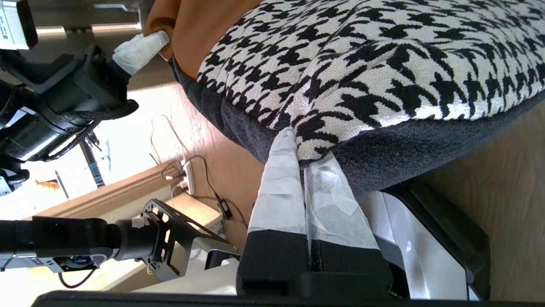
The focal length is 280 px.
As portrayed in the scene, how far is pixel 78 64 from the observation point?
27.5 centimetres

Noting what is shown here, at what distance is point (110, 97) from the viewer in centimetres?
27.9

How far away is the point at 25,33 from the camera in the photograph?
254 mm

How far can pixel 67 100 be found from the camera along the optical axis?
0.282 meters

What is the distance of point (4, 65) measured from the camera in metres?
0.263

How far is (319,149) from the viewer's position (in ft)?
0.370

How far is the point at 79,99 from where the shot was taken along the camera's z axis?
28.1 cm

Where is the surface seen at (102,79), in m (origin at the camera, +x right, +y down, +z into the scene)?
(-0.176, -0.076, 0.277)

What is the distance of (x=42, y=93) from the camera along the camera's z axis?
0.924 ft
